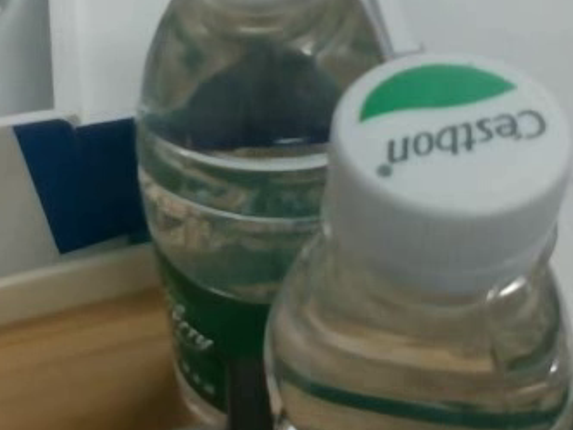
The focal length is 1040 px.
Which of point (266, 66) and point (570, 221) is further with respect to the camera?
point (570, 221)

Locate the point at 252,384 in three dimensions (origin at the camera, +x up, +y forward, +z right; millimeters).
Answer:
(-27, 163, -5)

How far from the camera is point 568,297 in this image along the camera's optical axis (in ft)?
1.14

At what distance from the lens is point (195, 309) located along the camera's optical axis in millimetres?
246

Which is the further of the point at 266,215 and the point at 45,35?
the point at 45,35

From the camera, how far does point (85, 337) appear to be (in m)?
0.34

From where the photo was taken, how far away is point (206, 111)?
8.04 inches

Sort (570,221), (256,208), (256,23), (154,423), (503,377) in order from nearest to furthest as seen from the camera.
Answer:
(503,377), (256,23), (256,208), (154,423), (570,221)

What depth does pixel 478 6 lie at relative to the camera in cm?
42.8

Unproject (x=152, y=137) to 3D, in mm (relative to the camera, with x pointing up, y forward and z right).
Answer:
(16, 216, -28)

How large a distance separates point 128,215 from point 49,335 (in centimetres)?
4.8

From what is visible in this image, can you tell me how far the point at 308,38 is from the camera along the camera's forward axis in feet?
0.65

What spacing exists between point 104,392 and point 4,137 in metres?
0.09

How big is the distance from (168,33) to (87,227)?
14.5cm

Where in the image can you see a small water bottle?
[435, 327]

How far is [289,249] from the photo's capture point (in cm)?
22.2

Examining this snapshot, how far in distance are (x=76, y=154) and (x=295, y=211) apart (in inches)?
4.63

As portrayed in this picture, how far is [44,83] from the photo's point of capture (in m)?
0.41
